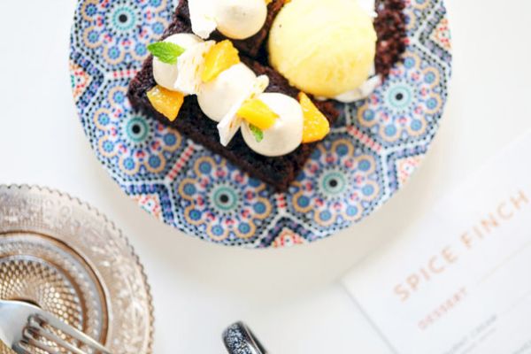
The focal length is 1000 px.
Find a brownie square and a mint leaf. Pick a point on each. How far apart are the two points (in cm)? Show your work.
Brownie square: at (209, 127), depth ≈ 51.7 cm
Mint leaf: at (165, 51), depth ≈ 49.0 cm
Offset across the image ≈ 4.1 cm
Depth offset = 51.7 − 49.0 = 2.7 cm
Total distance = √(offset across the image² + depth offset²) = √(4.1² + 2.7²) = 4.9 cm
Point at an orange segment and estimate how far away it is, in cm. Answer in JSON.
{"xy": [312, 120], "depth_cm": 50.9}
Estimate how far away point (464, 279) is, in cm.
55.5
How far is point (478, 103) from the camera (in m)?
0.555
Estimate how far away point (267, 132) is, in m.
0.495
